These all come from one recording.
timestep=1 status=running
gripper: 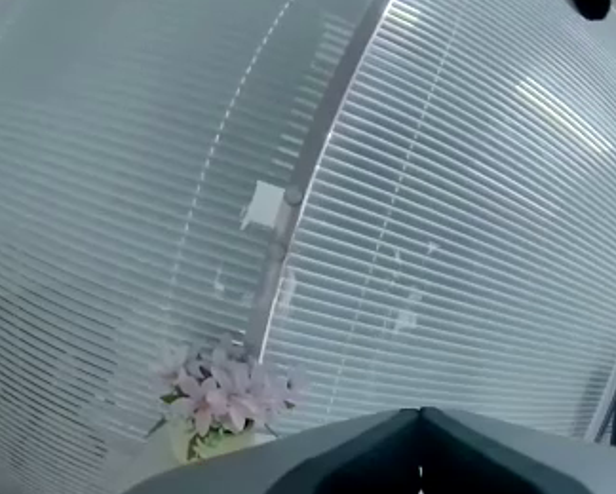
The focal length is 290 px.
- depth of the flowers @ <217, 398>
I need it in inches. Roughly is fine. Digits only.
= 13
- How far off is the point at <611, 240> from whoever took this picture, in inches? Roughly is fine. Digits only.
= 20
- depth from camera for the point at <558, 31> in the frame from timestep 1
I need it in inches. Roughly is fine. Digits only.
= 20
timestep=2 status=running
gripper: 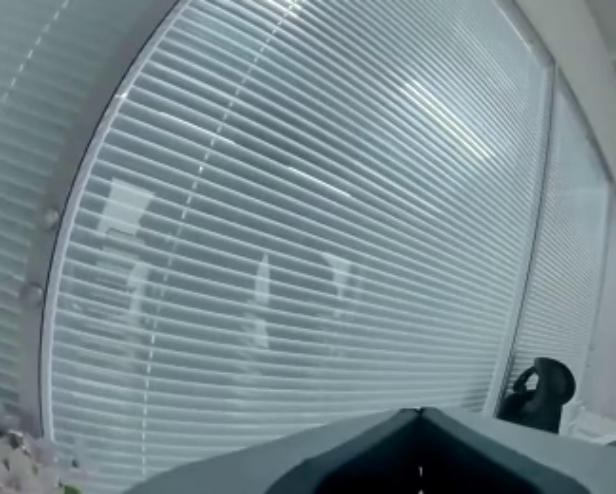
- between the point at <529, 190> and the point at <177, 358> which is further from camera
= point at <529, 190>
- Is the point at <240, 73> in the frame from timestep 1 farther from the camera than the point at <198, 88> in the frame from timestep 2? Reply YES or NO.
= YES
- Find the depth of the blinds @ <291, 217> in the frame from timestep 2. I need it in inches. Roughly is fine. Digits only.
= 20
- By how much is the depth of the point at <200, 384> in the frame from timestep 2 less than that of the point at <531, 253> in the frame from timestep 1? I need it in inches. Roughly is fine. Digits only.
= 3
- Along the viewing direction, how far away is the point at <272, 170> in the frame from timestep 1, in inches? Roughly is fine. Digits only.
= 20
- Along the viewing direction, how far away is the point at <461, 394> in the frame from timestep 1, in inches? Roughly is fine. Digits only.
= 21
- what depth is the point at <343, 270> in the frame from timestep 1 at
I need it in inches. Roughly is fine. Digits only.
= 21
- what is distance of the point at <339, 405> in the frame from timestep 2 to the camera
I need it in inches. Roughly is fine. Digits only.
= 21
